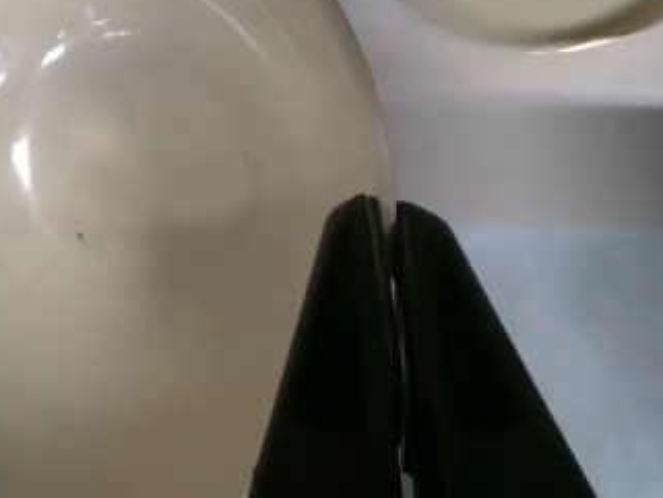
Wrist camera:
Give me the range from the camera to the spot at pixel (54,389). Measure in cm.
17.6 centimeters
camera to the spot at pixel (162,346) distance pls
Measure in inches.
7.2 inches
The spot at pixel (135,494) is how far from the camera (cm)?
15.6 centimeters
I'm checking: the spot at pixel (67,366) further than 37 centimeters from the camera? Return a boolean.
false
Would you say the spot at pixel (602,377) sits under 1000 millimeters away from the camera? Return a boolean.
true
